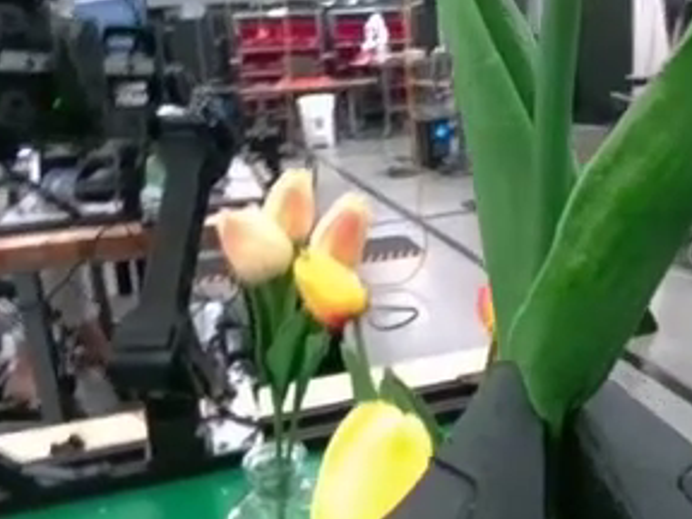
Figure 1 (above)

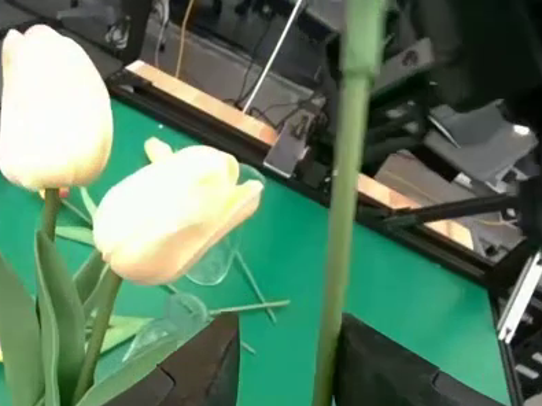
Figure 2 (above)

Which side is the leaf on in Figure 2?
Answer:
left
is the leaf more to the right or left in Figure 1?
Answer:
right
